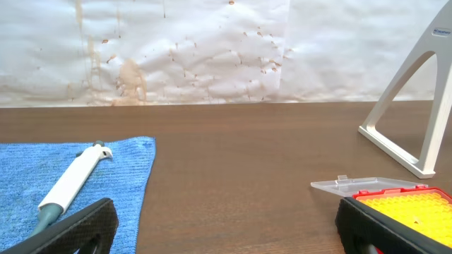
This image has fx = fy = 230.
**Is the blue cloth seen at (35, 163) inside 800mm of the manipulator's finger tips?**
yes

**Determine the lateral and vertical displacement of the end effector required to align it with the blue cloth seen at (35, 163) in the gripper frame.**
left 321mm, then down 145mm

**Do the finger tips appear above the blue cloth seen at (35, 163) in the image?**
no

